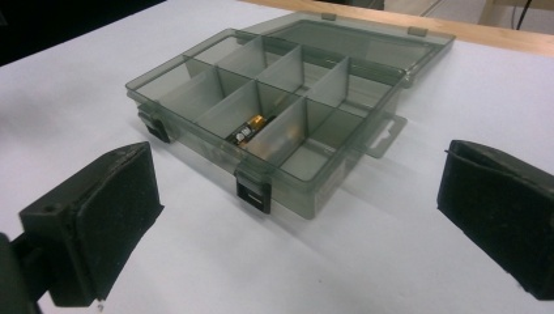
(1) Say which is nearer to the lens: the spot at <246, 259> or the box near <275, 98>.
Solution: The spot at <246, 259>.
